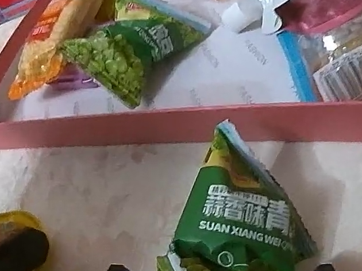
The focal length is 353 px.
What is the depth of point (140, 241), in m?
0.151
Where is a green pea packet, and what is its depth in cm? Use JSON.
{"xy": [236, 248], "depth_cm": 10.2}
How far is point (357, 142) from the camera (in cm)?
14.4
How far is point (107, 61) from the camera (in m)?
0.171
